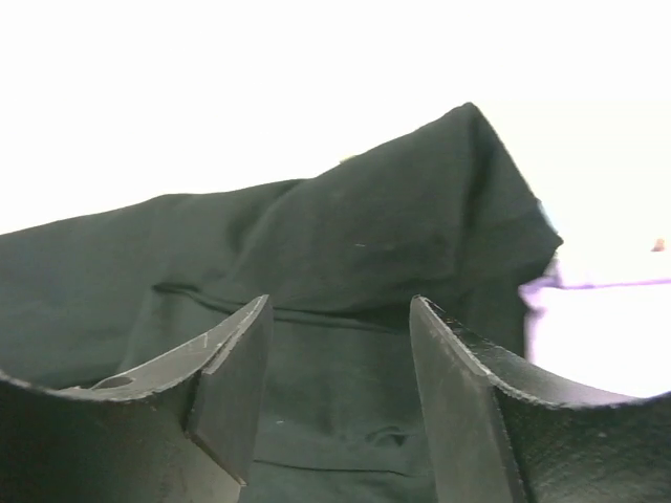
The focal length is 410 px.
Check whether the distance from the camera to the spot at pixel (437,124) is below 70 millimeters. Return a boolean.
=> False
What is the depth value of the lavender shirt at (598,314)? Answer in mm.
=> 171 millimeters from the camera.
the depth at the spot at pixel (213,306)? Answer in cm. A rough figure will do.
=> About 21 centimeters from the camera.
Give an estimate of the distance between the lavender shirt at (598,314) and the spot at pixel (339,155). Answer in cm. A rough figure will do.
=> It comes to 14 centimeters.
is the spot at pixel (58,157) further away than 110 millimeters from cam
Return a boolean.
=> True
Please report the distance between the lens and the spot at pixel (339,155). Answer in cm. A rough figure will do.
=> Roughly 21 centimeters from the viewpoint.
